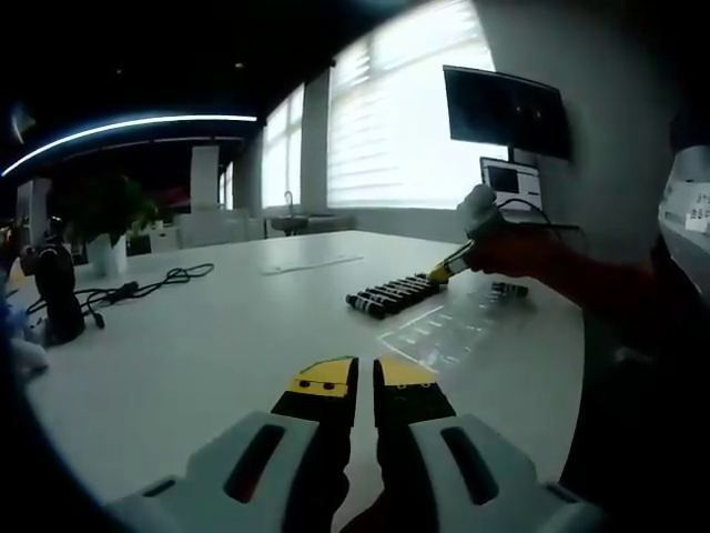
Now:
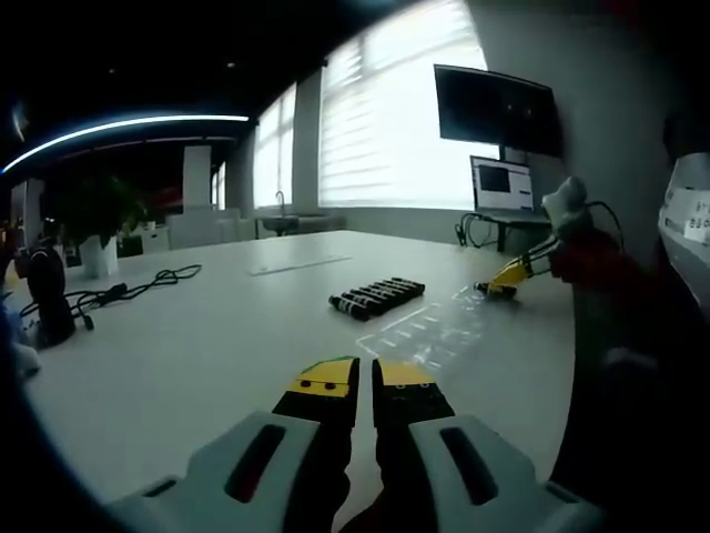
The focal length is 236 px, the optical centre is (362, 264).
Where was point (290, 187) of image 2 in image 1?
[298, 187]
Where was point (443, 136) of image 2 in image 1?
[453, 137]
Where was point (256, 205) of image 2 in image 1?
[265, 205]
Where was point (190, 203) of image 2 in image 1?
[197, 203]
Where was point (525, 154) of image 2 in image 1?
[534, 156]
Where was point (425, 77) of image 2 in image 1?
[434, 78]
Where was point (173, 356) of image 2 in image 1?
[188, 355]
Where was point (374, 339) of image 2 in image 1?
[394, 336]
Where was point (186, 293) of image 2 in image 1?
[198, 292]
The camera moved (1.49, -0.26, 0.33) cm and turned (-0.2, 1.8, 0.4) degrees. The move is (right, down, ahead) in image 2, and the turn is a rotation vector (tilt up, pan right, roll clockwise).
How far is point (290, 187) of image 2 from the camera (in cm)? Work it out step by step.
In image 1: (298, 187)
Lens distortion: small
Corrected for the turn = (298, 187) rotated by (0.2, -1.8, -0.4) degrees = (289, 186)
Shift in x = 289 - 290 = -1 px, too small to triangulate
Depth ≈ 323.7 cm
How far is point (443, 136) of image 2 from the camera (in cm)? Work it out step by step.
In image 1: (453, 137)
Lens distortion: too large to triangulate
Depth ≈ 108.0 cm
